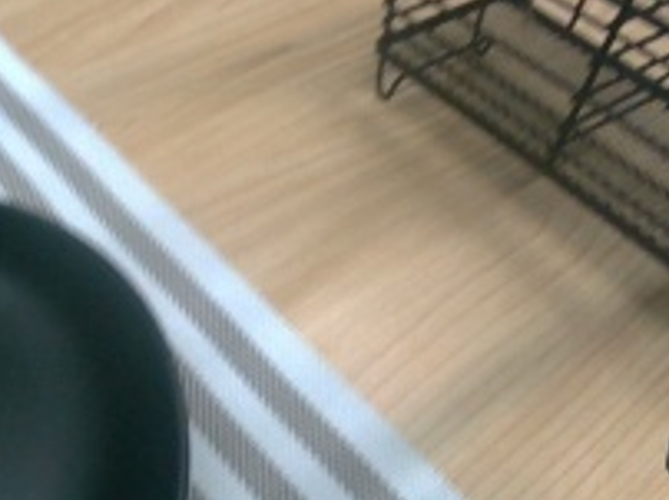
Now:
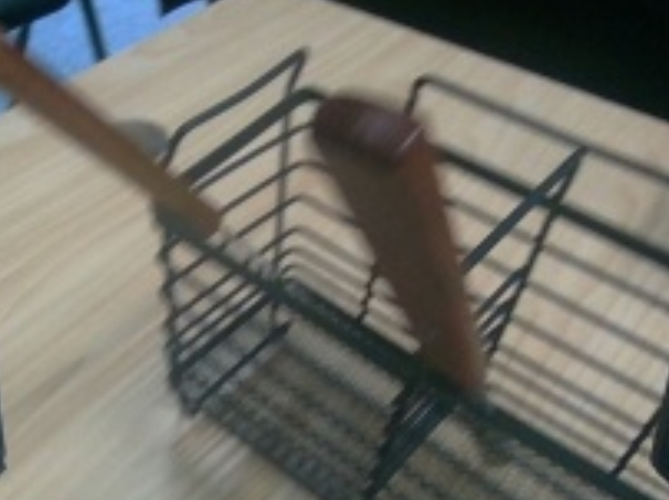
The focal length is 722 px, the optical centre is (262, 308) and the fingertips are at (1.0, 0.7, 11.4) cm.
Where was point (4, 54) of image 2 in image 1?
out of view
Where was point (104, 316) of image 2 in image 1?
[312, 18]
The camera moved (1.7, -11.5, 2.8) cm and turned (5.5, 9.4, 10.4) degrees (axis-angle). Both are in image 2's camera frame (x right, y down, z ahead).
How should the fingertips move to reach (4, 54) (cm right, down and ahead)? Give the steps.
In image 1: out of view, so can't triangulate
Estimated depth ≈ 14.8 cm
Right of the camera = (x - centre x) · depth / focal length = (4 - 262) · 14.8 / 722 = -5.3 cm
Down from the camera = (y - centre y) · depth / focal length = (54 - 308) · 14.8 / 722 = -5.2 cm
Offset = (right, down, depth) - fingertips = (-5.3, -5.2, 14.8) - (1.0, 0.7, 11.4) = (-6.3, -5.9, 3.4) cm
If I closed now, would that point be between the fingertips? no
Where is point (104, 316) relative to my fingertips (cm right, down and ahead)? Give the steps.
In image 1: (312, 18)
Lens distortion: small
Without the rotation = (312, 18) rotated by (-5.5, -9.4, -10.4) degrees = (148, 100)
Disparity in y = 100 - 316 = -216 px
Pixels from centre = 100 - 308 = -208 px
Depth = (focal length · move down - pixels from centre · move ahead) / disparity = (722 · (-11.5) - (-208) · 2.8) / (-216) = (-8303 - (-582.4)) / (-216) = -7720.6 / (-216) = 35.7 cm
Right of the camera = (x - centre x) · depth / focal length = (104 - 262) · 35.7 / 722 = -7.8 cm
Down from the camera = (y - centre y) · depth / focal length = (316 - 308) · 35.7 / 722 = 0.4 cm
Offset = (right, down, depth) - fingertips = (-7.8, 0.4, 35.7) - (1.0, 0.7, 11.4) = (-8.8, -0.3, 24.3) cm
If I closed now, would that point be between the fingertips? no
